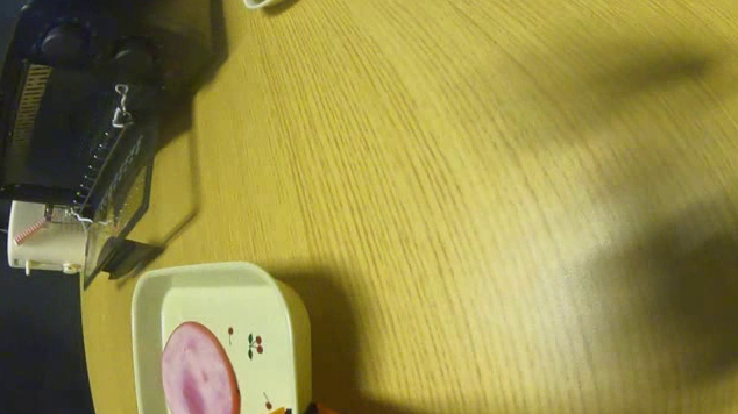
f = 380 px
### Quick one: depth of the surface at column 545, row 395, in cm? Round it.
11 cm

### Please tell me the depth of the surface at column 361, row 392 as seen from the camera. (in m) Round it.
0.15 m

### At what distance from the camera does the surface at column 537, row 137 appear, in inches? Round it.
5 in

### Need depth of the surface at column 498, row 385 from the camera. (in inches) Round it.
5 in

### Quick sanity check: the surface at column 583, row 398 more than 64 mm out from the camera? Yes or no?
yes

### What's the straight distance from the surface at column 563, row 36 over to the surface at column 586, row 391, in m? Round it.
0.15 m

